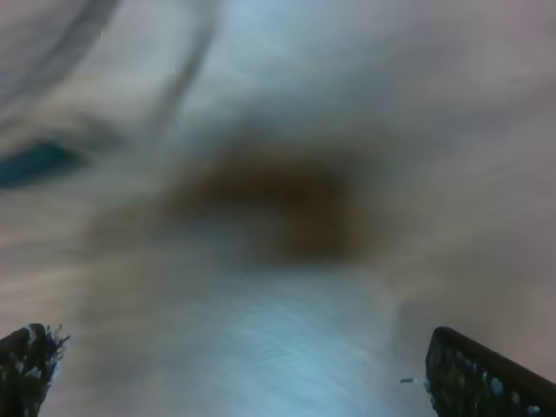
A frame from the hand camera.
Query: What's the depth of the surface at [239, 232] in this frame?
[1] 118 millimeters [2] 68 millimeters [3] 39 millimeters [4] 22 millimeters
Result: 1
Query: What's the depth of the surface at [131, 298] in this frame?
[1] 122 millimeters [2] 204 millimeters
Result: 1
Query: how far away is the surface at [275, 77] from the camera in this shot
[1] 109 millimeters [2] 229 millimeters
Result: 1
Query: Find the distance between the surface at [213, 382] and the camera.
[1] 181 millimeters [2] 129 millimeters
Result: 2
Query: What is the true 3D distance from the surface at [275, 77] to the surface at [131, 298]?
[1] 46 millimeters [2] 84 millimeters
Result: 2
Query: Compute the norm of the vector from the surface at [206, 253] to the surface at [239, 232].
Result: 13 millimeters
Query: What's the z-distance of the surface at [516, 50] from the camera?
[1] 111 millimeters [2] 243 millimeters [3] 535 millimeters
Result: 1
